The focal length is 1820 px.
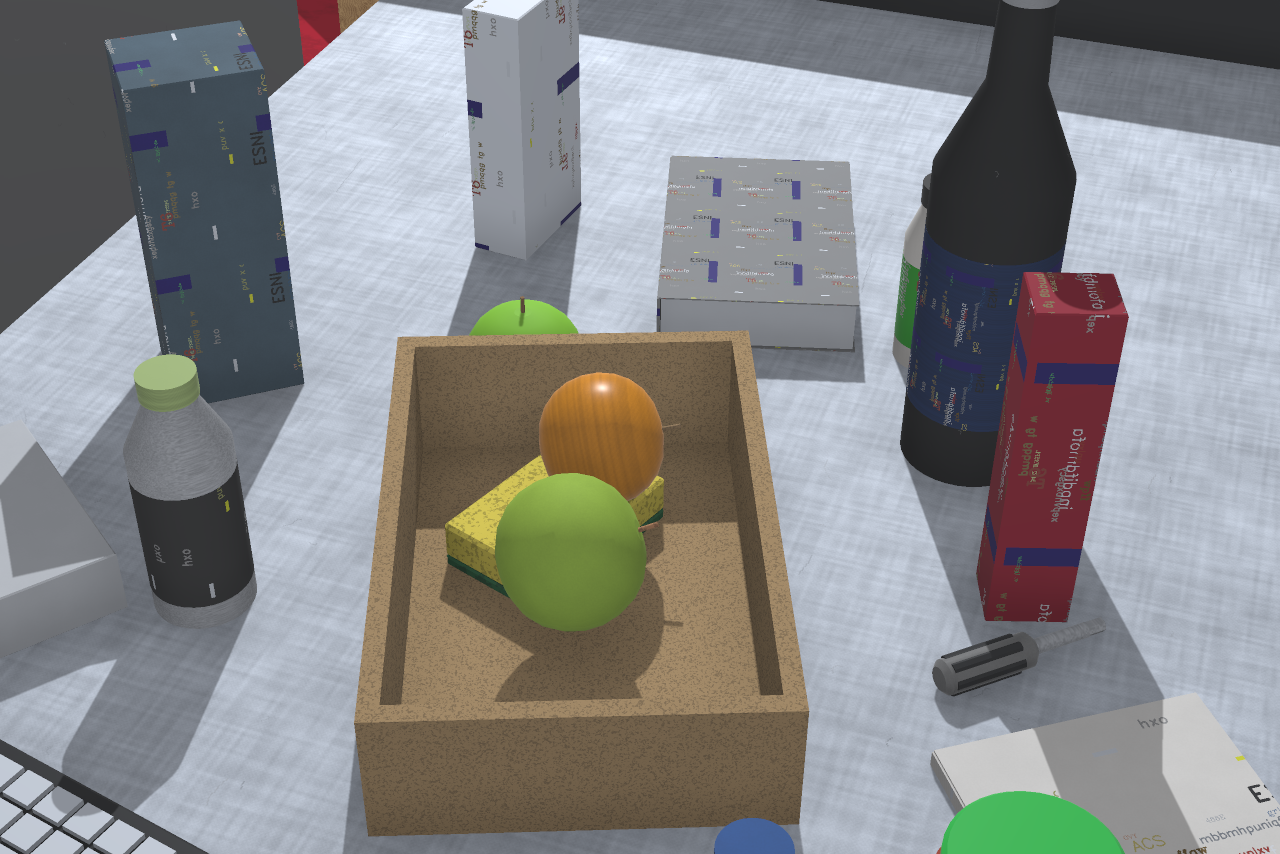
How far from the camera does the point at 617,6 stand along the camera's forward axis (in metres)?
1.576

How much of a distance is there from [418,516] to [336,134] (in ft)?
1.534

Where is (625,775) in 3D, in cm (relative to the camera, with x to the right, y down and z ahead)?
(-0.7, 15.8, 82.5)

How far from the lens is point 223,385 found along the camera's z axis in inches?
43.56

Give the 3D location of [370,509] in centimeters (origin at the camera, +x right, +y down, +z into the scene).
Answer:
(-15.2, 4.7, 103.2)

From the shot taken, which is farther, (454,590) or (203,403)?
(454,590)

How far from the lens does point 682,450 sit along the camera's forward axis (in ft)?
3.517

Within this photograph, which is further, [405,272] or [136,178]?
[405,272]

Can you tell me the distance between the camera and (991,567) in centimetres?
94.4

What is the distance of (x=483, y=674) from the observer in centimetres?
92.3

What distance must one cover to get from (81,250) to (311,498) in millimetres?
604

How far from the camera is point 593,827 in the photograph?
2.775 ft

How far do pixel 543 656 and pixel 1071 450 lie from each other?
28.4cm

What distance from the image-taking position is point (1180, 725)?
88.9 centimetres

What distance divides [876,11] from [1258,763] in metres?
0.869

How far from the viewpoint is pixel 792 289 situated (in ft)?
3.779

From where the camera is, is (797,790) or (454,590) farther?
(454,590)

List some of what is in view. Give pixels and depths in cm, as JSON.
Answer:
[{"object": "screwdriver", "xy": [1002, 657], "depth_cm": 91.5}]
